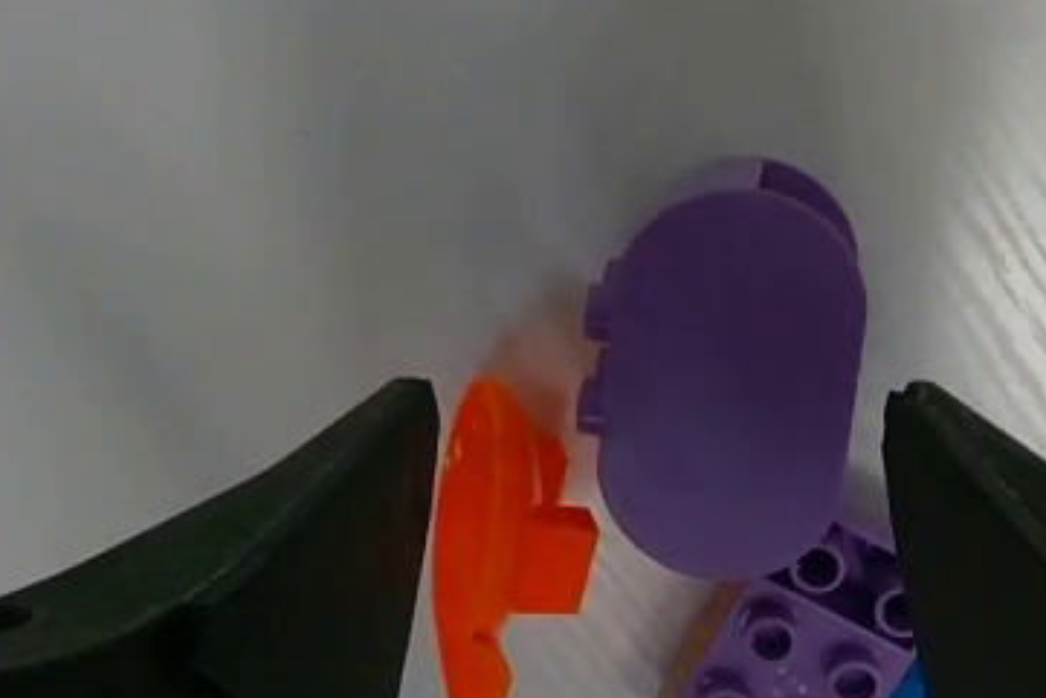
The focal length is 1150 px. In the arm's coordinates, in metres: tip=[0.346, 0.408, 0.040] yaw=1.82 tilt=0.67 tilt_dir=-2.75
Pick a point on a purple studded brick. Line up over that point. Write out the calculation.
Purple studded brick: at (720, 395)
Spot straight below the gripper: (676, 348)
Gap right in the image ≈ 0.007 m
Gap up in the image ≈ -0.007 m
Image right, in the arm's axes = (cos(yaw), sin(yaw)) = (cos(1.82), sin(1.82)) = (-0.247, 0.969)
Image up, in the arm's axes = (-sin(yaw), cos(yaw)) = (-0.969, -0.247)
Move = gap right × image right + gap up × image up = 0.007 × (-0.247, 0.969) + (-0.007) × (-0.969, -0.247) = (0.005, 0.009) m
Goal = tip + move = (0.346, 0.408) + (0.005, 0.009) = (0.351, 0.417) m
Distance to move = √(0.005² + 0.009²) = 0.010 m
Lined up to begin with (within 0.02 m)? 0.010 < 0.02, so yes
